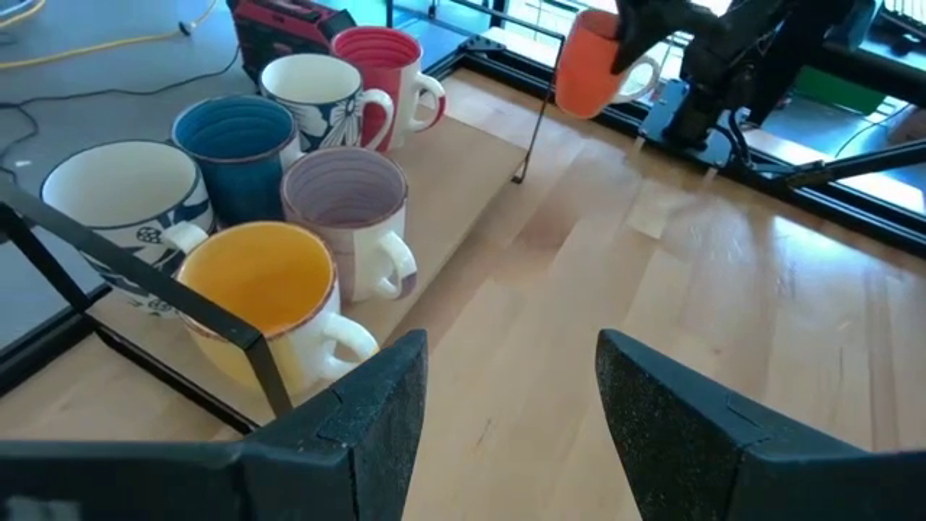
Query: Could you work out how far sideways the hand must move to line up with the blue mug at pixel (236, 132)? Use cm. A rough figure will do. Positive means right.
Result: -19
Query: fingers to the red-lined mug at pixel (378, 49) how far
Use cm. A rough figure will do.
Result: 44
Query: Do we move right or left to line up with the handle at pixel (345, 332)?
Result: left
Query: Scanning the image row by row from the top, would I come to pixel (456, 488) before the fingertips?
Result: No
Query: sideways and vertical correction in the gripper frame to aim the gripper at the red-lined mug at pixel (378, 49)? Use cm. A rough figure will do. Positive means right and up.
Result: -10, 10
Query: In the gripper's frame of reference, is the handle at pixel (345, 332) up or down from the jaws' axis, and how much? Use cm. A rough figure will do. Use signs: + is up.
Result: -8
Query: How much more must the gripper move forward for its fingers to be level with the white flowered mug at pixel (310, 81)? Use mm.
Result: 341
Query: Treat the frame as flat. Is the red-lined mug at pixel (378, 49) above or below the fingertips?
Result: Above
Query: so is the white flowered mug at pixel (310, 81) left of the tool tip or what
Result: Yes
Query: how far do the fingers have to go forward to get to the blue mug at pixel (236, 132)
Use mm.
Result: 287
